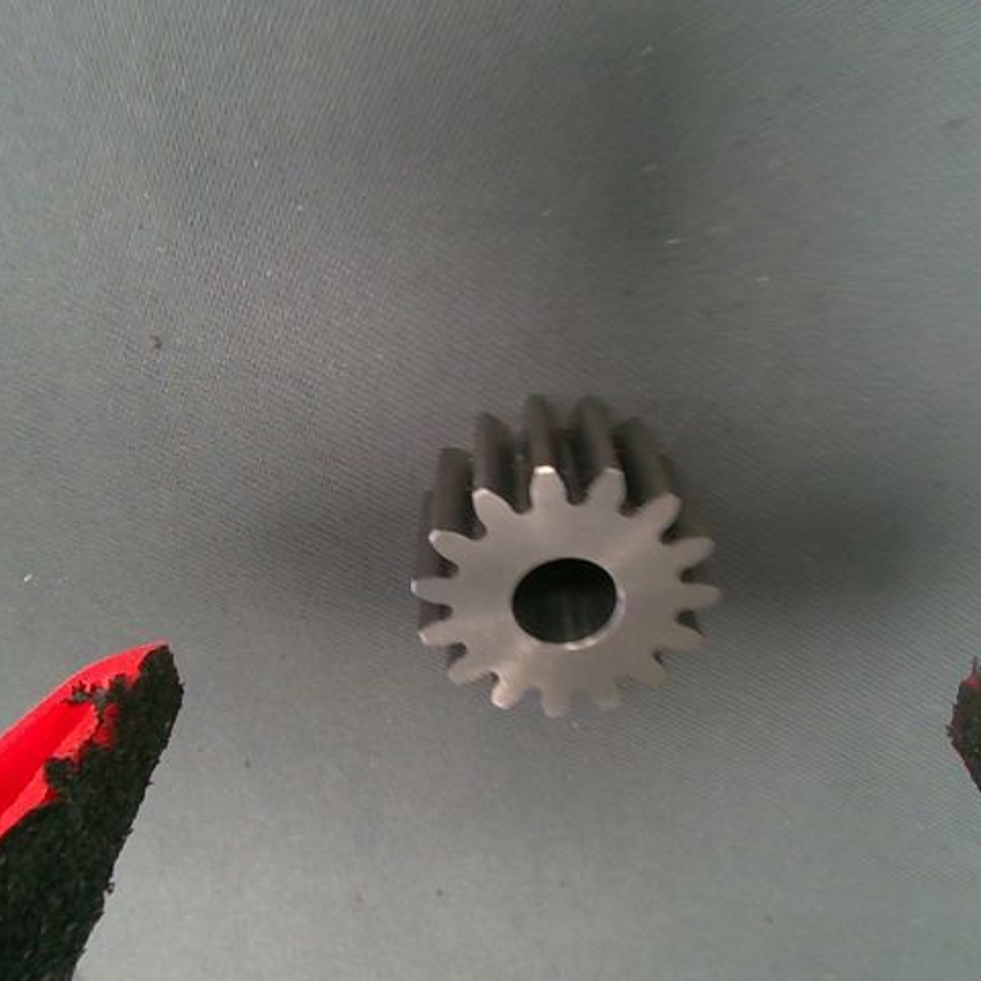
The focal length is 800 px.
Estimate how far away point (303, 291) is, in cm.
11.6
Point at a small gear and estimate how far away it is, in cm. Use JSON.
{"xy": [556, 587], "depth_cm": 12.1}
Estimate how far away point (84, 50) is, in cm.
10.1
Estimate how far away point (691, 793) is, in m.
0.171
